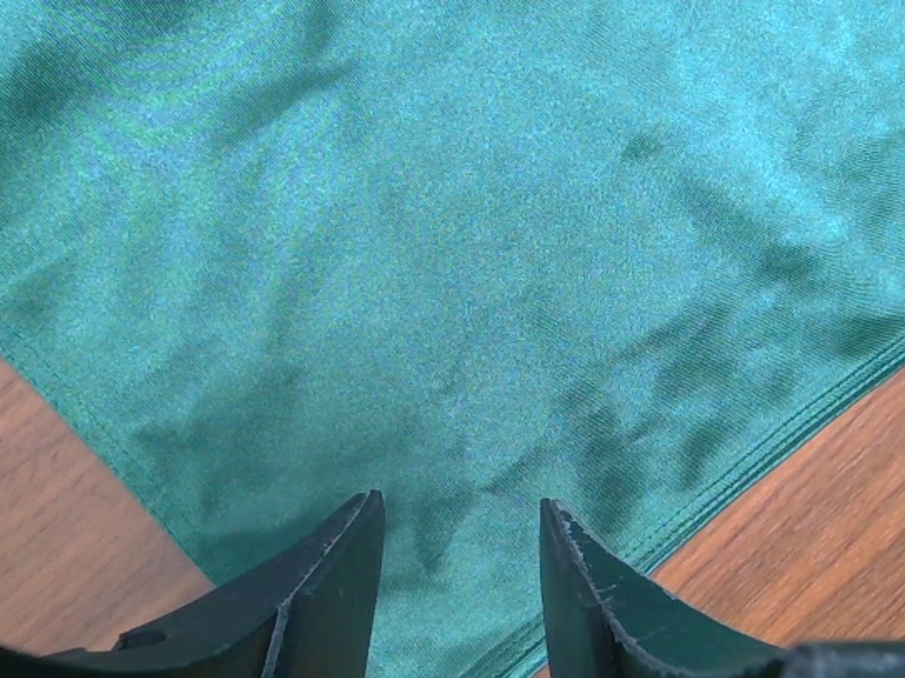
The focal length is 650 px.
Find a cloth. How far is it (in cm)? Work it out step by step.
Pixel: (485, 250)
Opposite edges: (29, 380), (880, 380)
Span in the image = 880 - 29 = 851 px
Actual span ≈ 26.3 cm
Distance = focal length · actual span / span in the image = 650 · 26.3 / 851 = 20.1 cm
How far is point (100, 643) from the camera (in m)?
0.187
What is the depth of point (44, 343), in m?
0.169
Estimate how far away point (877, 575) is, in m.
0.241
